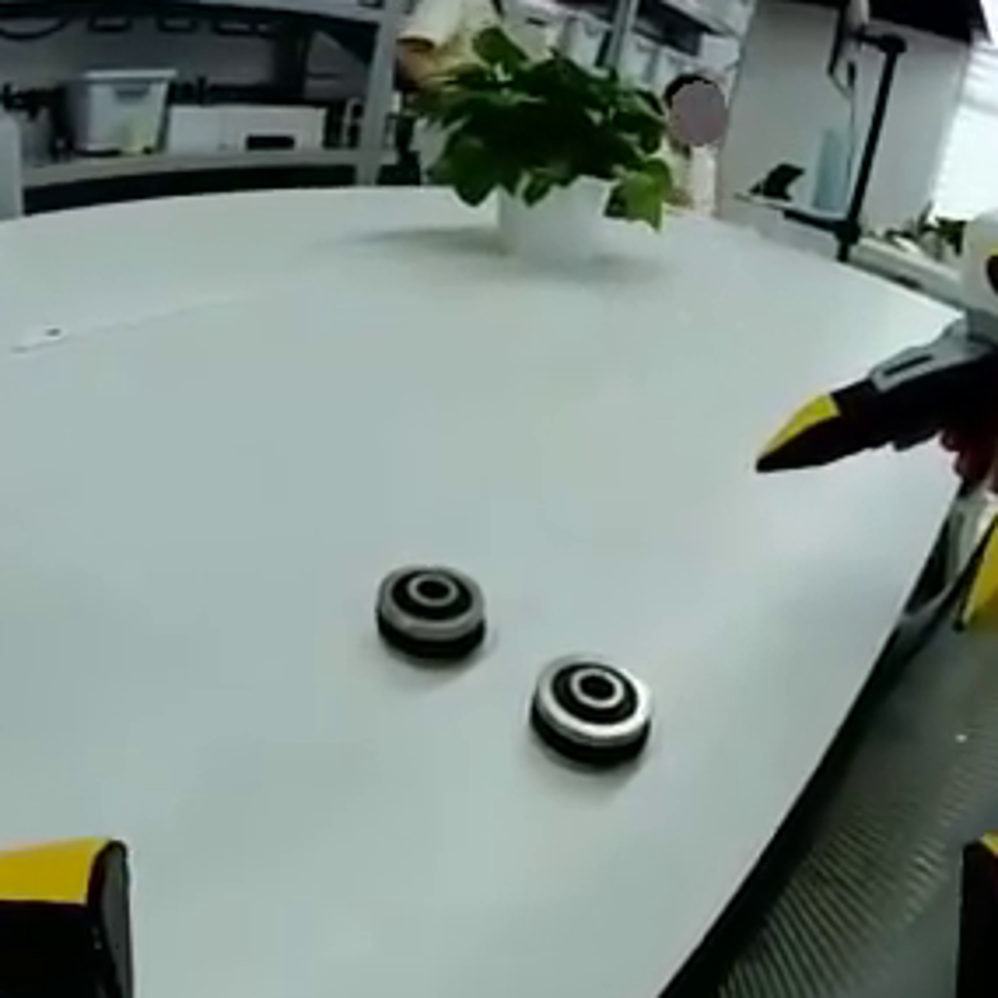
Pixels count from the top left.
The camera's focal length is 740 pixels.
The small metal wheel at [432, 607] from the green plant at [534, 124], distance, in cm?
Estimated: 75.4 cm.
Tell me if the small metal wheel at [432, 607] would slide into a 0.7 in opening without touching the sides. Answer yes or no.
no
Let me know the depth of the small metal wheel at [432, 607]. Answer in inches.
Maybe 10.8 in.
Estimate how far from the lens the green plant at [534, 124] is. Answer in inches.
Maybe 32.5 in.
